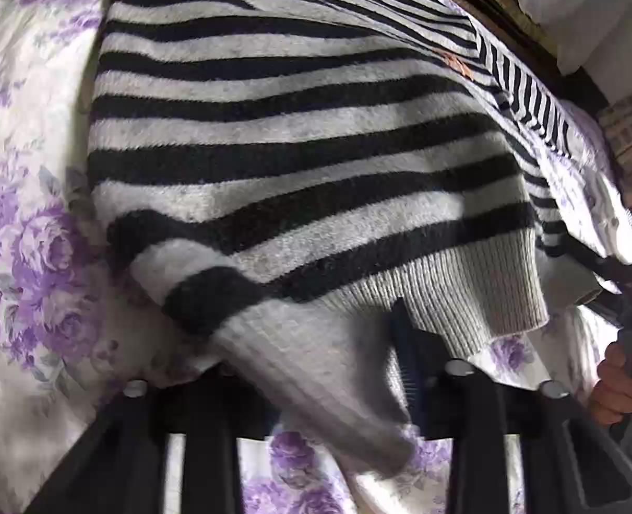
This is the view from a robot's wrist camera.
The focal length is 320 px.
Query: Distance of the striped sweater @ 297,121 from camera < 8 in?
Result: yep
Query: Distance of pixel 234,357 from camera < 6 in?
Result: yep
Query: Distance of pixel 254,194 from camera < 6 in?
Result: yep
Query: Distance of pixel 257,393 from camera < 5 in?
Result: yep
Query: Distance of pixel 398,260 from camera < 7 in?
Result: yep
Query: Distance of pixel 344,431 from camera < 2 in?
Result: nope
